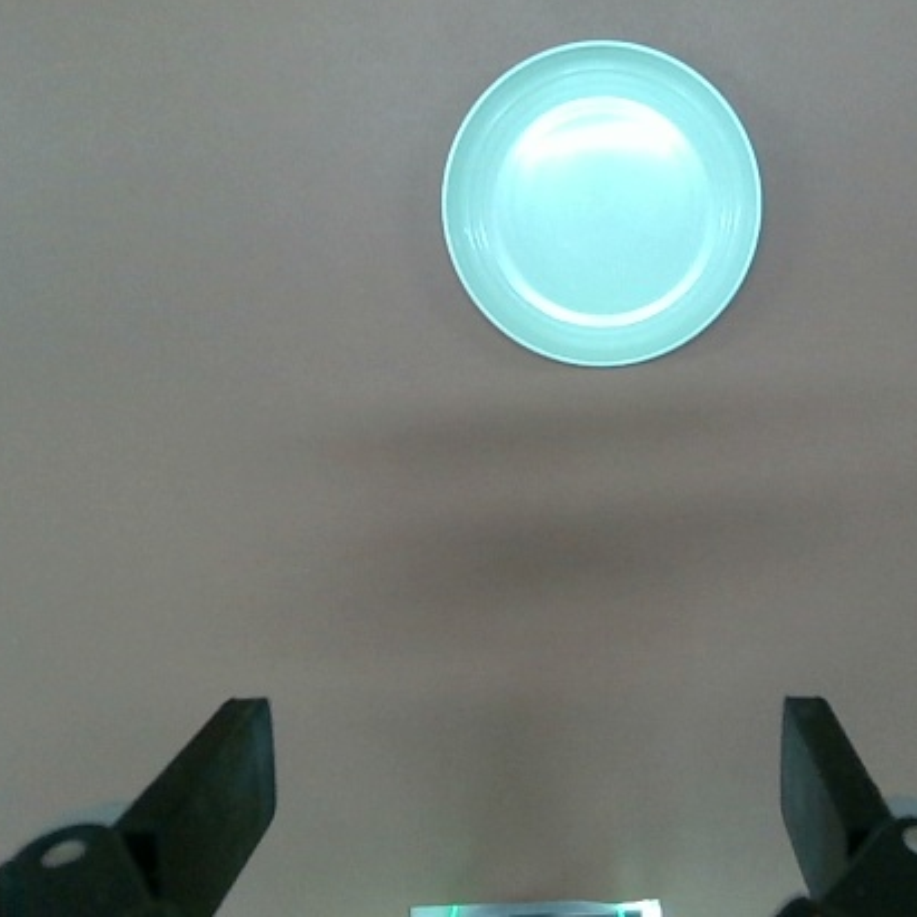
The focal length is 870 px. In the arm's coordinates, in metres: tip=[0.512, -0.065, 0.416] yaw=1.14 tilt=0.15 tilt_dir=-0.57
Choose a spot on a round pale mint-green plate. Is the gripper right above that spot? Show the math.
Round pale mint-green plate: pixel (601, 175)
Going straight down, the gripper lands at: (581, 341)
Error right in the image ~ 0.015 m
Error up in the image ~ 0.105 m
Image right, in the arm's axes = (cos(yaw), sin(yaw)) = (cos(1.14), sin(1.14)) = (0.418, 0.909)
Image up, in the arm's axes = (-sin(yaw), cos(yaw)) = (-0.909, 0.418)
Move = error right * image right + error up * image up = 0.015 * (0.418, 0.909) + 0.105 * (-0.909, 0.418) = (-0.089, 0.058) m
New position = tip + move = (0.512, -0.065) + (-0.089, 0.058) = (0.423, -0.007) m
Distance to move = sqrt((-0.089)**2 + 0.058**2) = 0.106 m
Lined up (within 0.02 m)? 0.106 >= 0.02, so no
